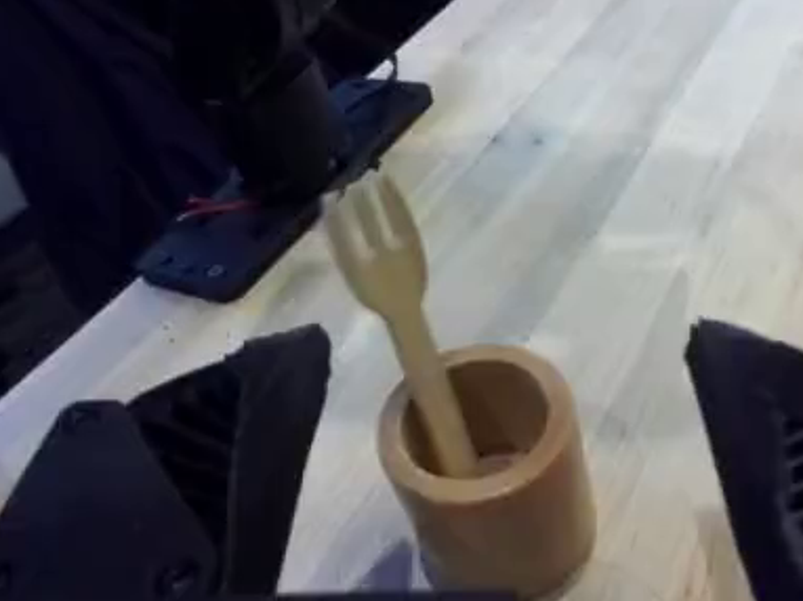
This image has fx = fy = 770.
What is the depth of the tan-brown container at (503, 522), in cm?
21.3
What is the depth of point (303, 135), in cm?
39.5
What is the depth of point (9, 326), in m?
1.665
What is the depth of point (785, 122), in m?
0.402
